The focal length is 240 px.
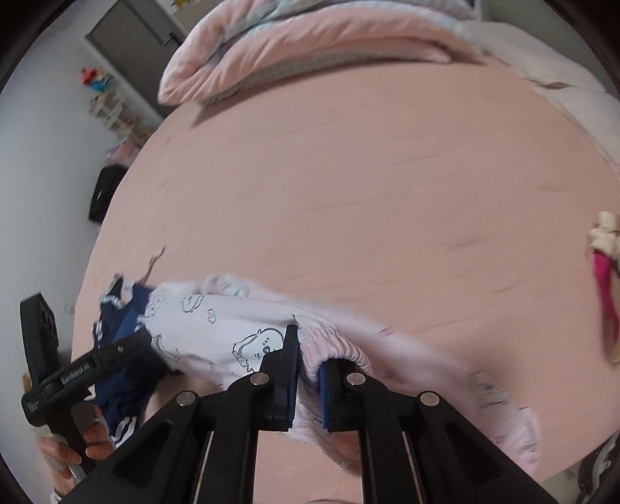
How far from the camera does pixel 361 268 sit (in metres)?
0.230

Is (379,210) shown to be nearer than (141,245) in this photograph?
Yes

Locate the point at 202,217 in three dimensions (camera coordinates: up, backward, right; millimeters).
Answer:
(94, -365, -175)

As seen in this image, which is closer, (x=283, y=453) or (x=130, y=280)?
(x=283, y=453)

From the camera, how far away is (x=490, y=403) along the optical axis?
0.386ft

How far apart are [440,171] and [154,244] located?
0.491m

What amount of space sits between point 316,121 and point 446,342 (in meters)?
0.384

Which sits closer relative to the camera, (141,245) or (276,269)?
(276,269)

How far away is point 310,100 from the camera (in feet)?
1.311

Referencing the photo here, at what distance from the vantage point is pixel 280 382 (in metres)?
0.080

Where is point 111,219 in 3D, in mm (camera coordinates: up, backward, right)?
(183, -596, -666)

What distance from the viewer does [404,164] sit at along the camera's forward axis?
25.7cm

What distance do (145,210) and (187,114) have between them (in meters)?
0.514

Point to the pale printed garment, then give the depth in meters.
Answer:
[217, 330], 0.144 meters

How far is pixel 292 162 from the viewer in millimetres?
331

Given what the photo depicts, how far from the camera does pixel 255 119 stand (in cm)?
44.4

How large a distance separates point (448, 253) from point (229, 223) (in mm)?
283

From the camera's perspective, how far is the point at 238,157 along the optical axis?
0.397m
